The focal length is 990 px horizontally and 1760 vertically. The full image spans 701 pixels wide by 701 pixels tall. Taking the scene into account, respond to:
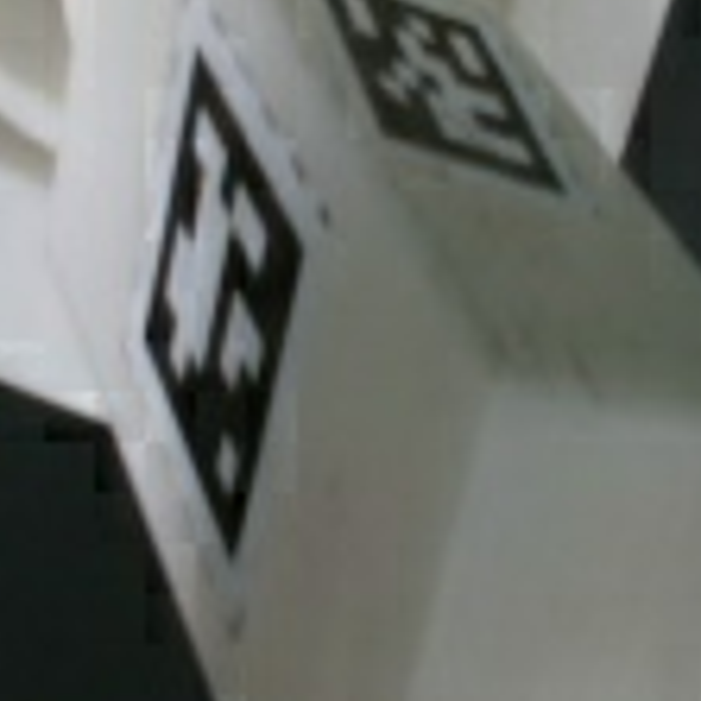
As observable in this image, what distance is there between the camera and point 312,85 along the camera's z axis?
82 mm

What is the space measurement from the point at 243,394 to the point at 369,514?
0.059 feet

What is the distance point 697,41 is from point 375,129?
0.105 metres

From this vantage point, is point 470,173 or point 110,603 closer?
point 470,173

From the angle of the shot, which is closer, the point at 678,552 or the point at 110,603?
the point at 678,552

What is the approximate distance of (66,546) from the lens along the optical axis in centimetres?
19.9

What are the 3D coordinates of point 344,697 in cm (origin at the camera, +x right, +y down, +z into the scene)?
(0.0, 1.5, 8.0)

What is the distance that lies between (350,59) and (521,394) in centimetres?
2.7

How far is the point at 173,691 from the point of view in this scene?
8.39 inches

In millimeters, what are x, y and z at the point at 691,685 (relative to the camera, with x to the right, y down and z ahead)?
(29, 16, 85)

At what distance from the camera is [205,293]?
0.312 feet

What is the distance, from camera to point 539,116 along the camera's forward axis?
3.83 inches

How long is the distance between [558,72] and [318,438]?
0.219ft

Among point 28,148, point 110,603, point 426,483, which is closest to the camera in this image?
point 426,483

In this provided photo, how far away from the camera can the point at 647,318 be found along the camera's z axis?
8.1 cm

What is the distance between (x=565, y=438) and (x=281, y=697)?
0.029 metres

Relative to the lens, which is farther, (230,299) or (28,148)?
(28,148)

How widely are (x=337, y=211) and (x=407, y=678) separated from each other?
0.021 metres

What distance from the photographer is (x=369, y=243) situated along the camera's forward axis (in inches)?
3.01

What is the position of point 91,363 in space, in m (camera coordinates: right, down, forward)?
(-0.029, 0.001, 0.112)

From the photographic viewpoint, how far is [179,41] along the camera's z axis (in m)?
0.097

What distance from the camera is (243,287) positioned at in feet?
0.296

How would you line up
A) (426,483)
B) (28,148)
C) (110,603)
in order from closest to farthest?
(426,483) → (28,148) → (110,603)
